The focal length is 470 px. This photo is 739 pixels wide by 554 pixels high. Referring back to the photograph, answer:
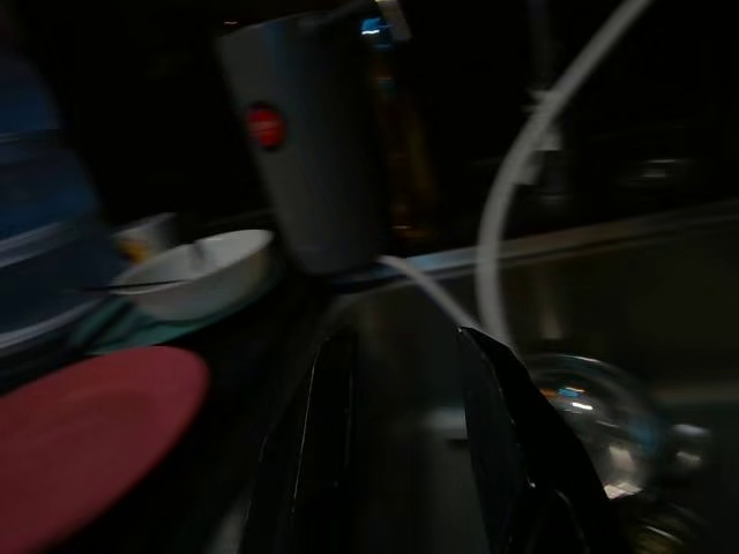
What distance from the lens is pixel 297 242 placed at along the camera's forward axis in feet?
1.634

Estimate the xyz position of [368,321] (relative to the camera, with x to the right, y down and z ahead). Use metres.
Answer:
(-0.001, 0.053, 0.496)

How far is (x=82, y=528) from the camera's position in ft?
0.679

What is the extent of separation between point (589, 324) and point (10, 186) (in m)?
0.658

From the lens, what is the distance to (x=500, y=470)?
0.243 ft

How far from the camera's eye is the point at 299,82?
1.400 feet

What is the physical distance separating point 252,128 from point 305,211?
0.309 feet

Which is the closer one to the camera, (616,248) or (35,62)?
(616,248)

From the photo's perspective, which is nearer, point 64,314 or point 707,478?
point 707,478

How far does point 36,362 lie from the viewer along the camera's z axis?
0.473 metres

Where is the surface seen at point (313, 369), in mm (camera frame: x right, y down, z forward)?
(-10, 18, 85)

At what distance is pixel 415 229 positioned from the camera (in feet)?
1.784

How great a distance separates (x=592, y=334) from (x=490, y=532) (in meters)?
0.485

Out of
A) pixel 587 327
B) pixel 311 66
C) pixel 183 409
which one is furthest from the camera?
pixel 587 327

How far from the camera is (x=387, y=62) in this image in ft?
1.573

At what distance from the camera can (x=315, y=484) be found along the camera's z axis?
6.4 cm

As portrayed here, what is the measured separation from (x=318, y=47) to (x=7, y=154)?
36.4cm

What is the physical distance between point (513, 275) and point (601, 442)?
180mm

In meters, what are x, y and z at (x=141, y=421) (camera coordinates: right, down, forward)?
(-0.152, 0.100, 0.310)

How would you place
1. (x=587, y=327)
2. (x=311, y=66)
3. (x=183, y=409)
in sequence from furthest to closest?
1. (x=587, y=327)
2. (x=311, y=66)
3. (x=183, y=409)

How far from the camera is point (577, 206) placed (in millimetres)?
507

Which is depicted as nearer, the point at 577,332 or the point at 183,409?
the point at 183,409

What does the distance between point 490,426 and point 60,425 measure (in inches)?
14.32
